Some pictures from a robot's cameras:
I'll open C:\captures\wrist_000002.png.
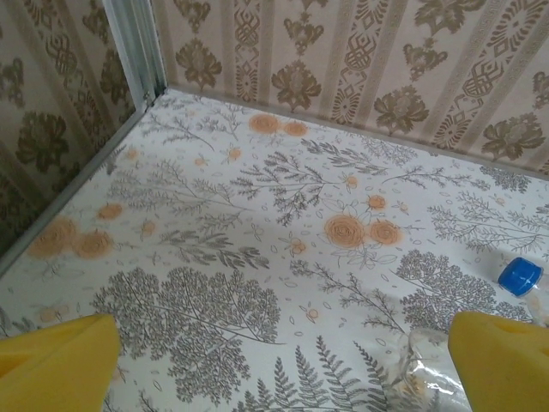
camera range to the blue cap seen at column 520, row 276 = 272 millimeters
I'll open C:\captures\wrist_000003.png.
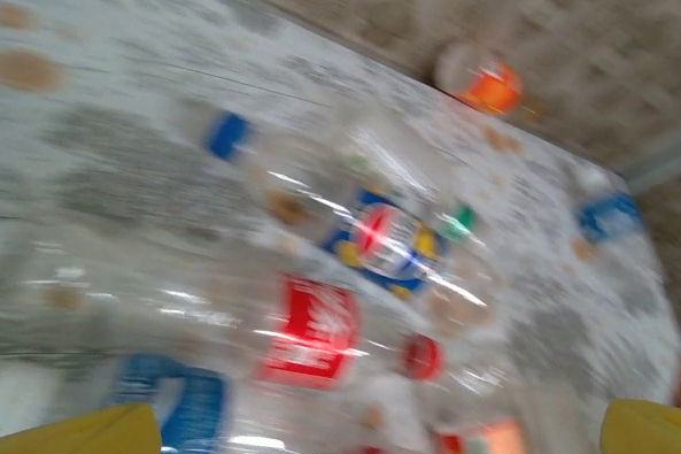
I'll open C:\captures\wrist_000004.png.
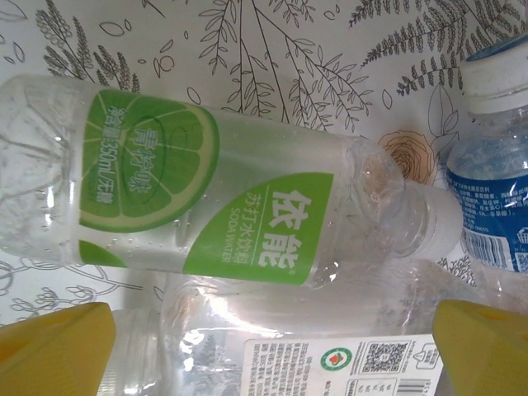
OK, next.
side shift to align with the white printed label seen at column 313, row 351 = right by 16 millimeters
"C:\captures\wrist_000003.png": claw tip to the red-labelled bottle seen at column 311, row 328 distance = 143 millimeters
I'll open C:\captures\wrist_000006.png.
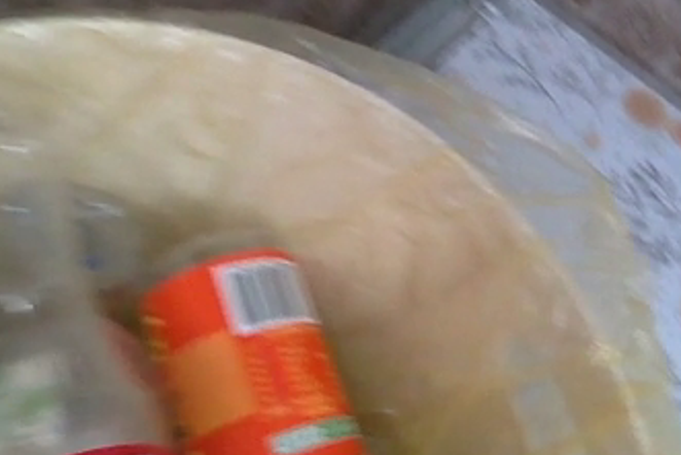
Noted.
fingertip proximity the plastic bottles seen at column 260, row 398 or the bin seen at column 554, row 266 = the bin
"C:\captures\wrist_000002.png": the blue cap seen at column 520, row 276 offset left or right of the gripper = right by 197 millimeters
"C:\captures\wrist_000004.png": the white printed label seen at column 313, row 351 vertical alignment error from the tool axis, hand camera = down by 32 millimeters
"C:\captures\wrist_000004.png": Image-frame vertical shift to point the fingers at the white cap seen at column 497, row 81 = up
